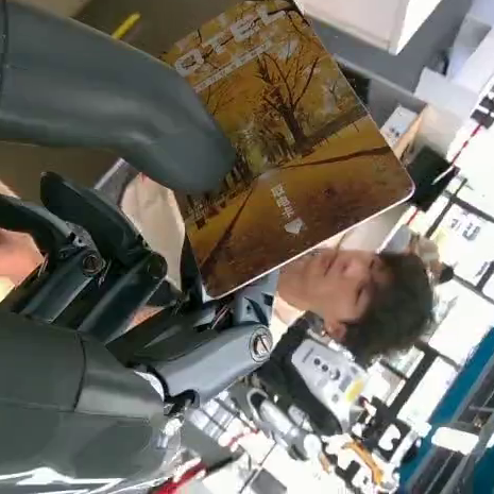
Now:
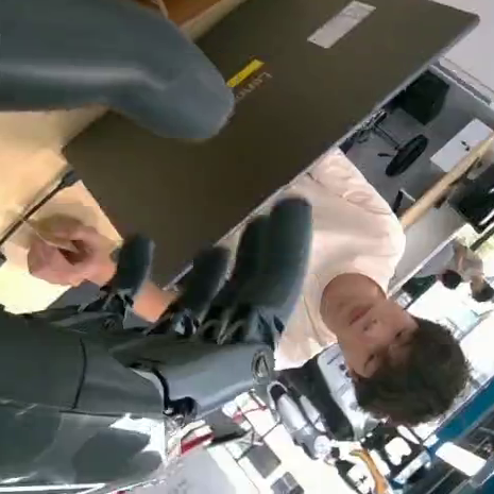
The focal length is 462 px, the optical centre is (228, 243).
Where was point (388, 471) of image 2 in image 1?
[381, 458]
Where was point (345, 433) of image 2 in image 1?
[333, 427]
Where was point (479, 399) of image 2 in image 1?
[462, 379]
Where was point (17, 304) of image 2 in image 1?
out of view
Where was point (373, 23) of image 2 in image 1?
out of view
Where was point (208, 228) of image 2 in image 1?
[97, 160]
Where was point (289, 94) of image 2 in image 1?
[165, 31]
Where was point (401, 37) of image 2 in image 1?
out of view
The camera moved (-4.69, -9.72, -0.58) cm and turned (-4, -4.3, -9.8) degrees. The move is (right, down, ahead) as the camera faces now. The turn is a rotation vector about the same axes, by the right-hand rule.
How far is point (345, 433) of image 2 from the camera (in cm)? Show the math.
Match in image 1: (333, 427)
Lens distortion: small
Corrected for the turn = (333, 427) rotated by (4, 4.3, 9.8) degrees = (337, 411)
Disparity in y = 411 - 433 = -22 px
Pixels from centre = 411 - 243 = 168 px
Depth = (focal length * move down - pixels from centre * move ahead) / disparity = (462 * (-9.72) - 168 * (-0.58)) / (-22) = (-4490.64 - (-97.44)) / (-22) = -4393.2 / (-22) = 199.7 cm
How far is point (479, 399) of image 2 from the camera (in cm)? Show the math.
Match in image 1: (462, 379)
Lens distortion: small
Corrected for the turn = (462, 379) rotated by (4, 4.3, 9.8) degrees = (477, 391)
Disparity in y = 391 - 399 = -8 px, too small to triangulate
Depth by eye ~ 538.2 cm
